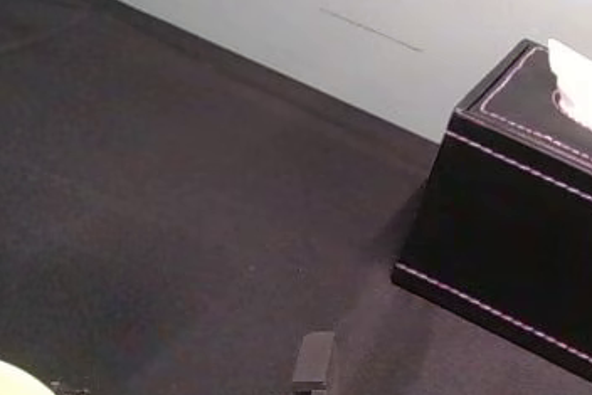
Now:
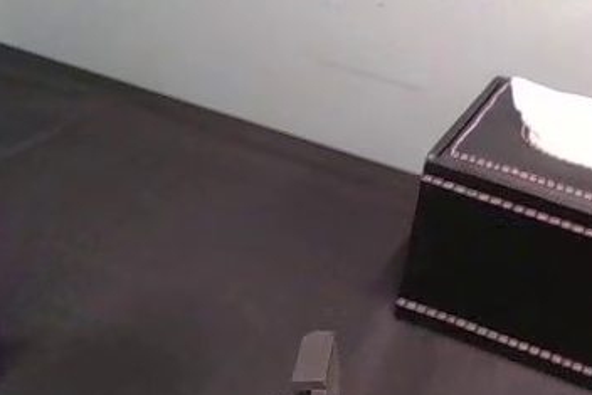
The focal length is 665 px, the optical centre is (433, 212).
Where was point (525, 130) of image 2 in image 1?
[557, 96]
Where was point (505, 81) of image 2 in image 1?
[533, 45]
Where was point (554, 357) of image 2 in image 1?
[557, 342]
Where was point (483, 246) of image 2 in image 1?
[501, 215]
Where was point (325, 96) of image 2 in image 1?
[322, 47]
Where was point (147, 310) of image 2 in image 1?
[121, 243]
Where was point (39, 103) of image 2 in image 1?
[16, 7]
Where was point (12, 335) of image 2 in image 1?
out of view
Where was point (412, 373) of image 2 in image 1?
[407, 344]
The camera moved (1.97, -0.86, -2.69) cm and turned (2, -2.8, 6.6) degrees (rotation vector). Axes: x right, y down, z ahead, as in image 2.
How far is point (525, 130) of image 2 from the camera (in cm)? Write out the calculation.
In image 1: (557, 96)
Lens distortion: small
Without the rotation = (557, 96) rotated by (-2, 2.8, -6.6) degrees = (577, 103)
Parallax in x = 577 − 525 = 52 px
Pixels from centre = 577 − 433 = 144 px
Depth = (focal length × move right − pixels from centre × move ahead) ÷ parallax = (665 × 1.97 − 144 × (-2.69)) ÷ 52 = (1310.05 − (-387.36)) ÷ 52 = 1697.41 ÷ 52 = 32.6 cm
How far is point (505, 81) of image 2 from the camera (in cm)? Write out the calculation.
In image 1: (533, 45)
Lens distortion: small
Without the rotation = (533, 45) rotated by (-2, 2.8, -6.6) degrees = (547, 56)
Parallax in x = 547 − 505 = 42 px
Pixels from centre = 547 − 433 = 114 px
Depth = (focal length × move right − pixels from centre × move ahead) ÷ parallax = (665 × 1.97 − 114 × (-2.69)) ÷ 42 = (1310.05 − (-306.66)) ÷ 42 = 1616.71 ÷ 42 = 38.5 cm
